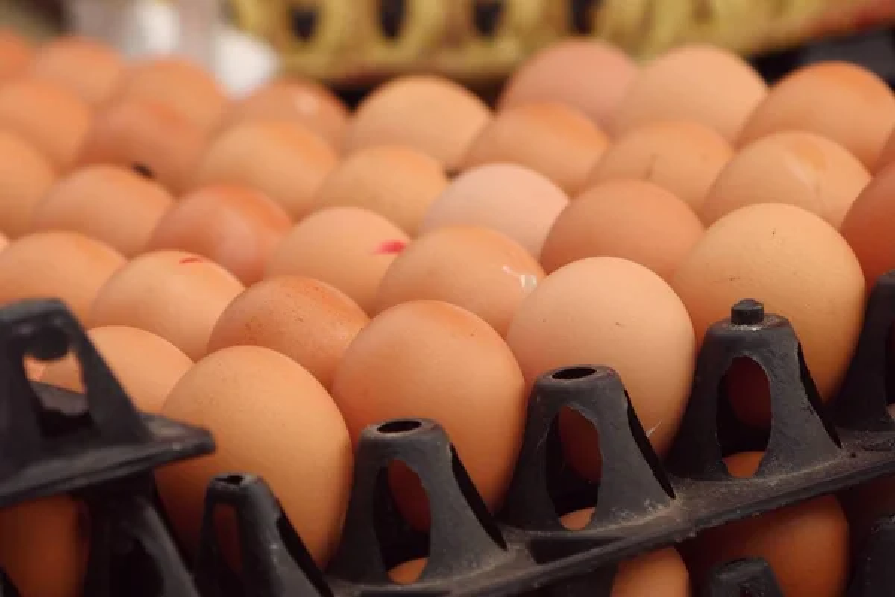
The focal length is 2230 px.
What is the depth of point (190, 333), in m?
0.572
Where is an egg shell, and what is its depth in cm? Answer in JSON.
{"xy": [261, 442], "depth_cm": 48.6}
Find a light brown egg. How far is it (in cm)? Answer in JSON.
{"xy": [437, 393], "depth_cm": 50.3}
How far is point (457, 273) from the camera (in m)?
0.560
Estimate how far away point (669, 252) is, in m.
0.575
